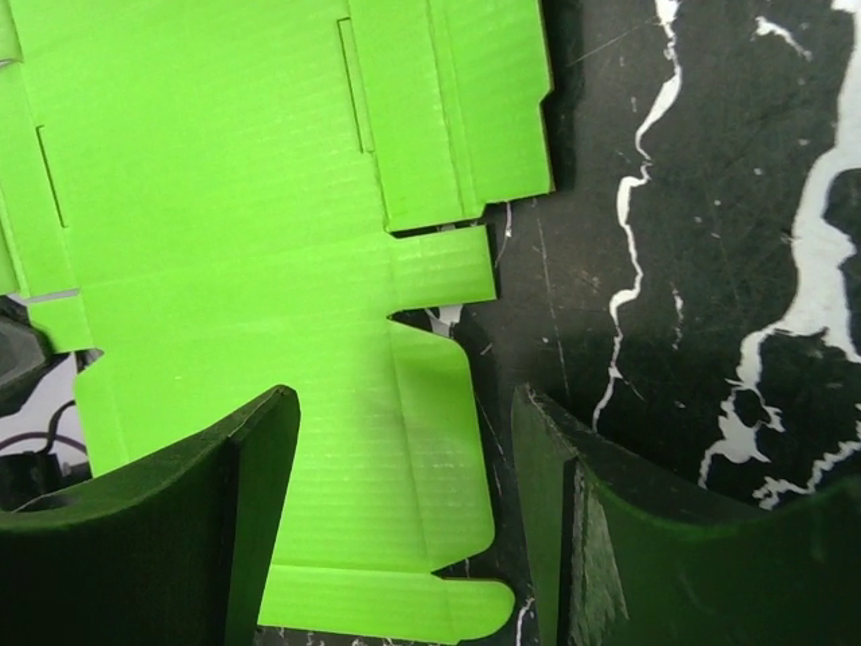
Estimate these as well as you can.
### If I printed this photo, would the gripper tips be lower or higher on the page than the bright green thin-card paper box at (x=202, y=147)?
Lower

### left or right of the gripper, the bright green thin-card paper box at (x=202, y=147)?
Left

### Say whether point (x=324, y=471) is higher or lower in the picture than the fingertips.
Lower

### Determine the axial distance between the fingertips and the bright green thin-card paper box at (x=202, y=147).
74 mm

